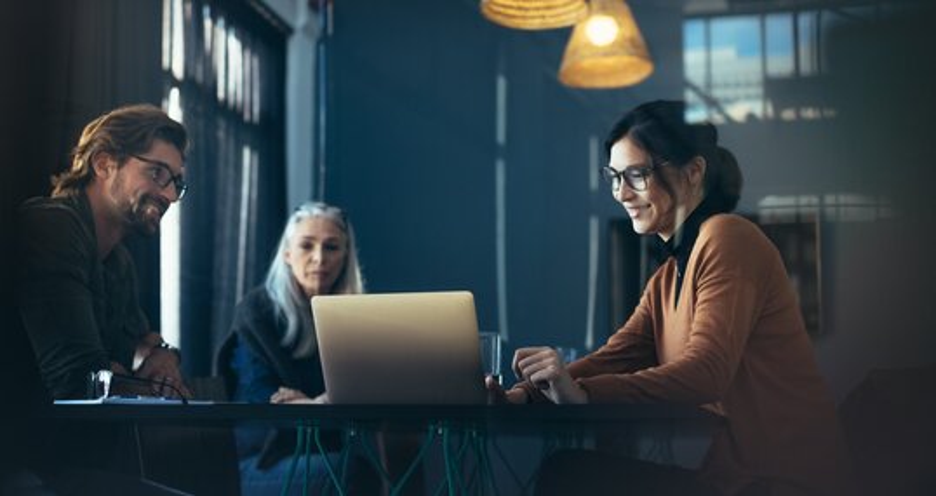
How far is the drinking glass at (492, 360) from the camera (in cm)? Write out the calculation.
Opposite edges: (497, 332), (499, 383)
Actual span ~ 8.4 cm
Span in the image = sqrt((499 - 497)**2 + (383 - 332)**2) = 51 px
Focal length ~ 1160 px
Distance = focal length * actual span / span in the image = 1160 * 8.4 / 51 = 191.1 cm
